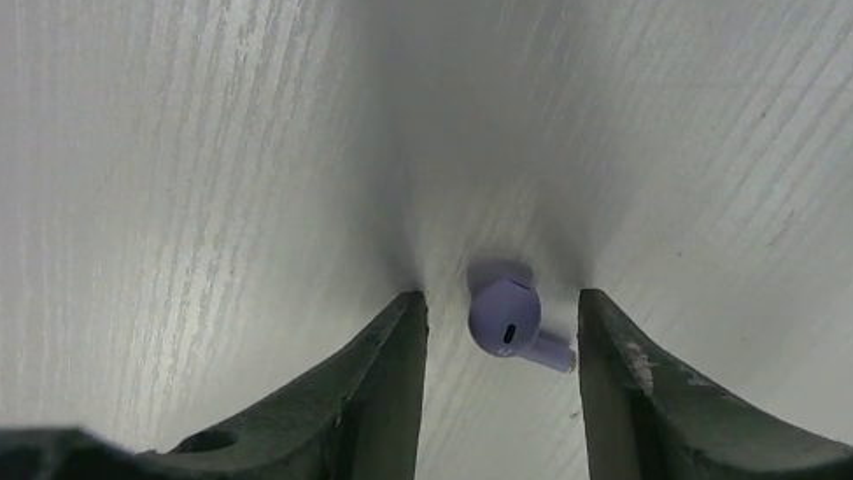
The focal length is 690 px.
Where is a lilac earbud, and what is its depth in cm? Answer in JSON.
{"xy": [505, 314], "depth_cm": 14.0}
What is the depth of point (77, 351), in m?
0.150
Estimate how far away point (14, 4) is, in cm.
10.4
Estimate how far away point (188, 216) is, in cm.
13.0
